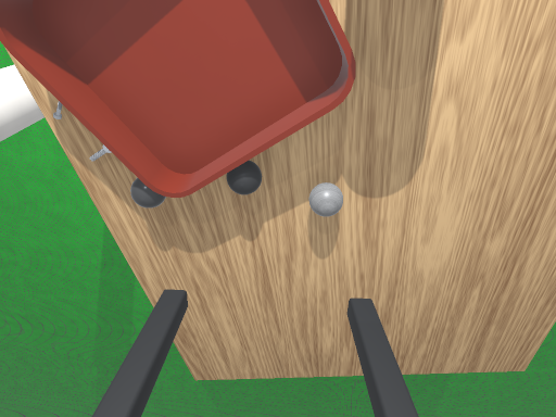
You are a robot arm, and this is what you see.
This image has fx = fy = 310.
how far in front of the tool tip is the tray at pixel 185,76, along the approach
21.5cm
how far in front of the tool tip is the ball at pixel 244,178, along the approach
20.2cm
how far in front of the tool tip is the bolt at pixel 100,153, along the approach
23.1cm
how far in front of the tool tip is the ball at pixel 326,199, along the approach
20.8cm
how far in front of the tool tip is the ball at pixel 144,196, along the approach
20.9cm
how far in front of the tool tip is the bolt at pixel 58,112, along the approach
22.4cm
